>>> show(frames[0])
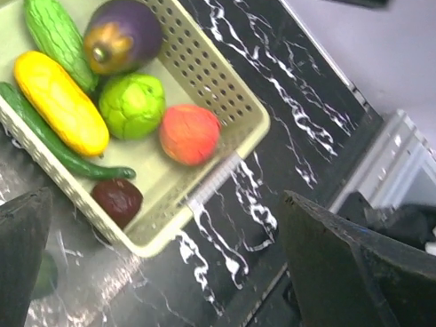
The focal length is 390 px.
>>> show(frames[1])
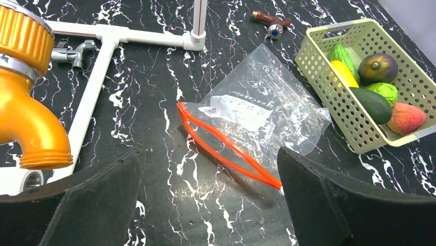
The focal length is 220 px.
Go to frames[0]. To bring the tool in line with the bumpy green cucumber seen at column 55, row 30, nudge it left.
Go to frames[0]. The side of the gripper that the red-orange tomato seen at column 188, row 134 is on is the right.
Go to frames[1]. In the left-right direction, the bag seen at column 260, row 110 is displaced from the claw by 3in right.
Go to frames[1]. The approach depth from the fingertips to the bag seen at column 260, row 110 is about 7in.
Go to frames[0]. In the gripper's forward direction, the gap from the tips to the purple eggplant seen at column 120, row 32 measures 8in.
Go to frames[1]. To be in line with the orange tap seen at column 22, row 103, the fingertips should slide 3in left.
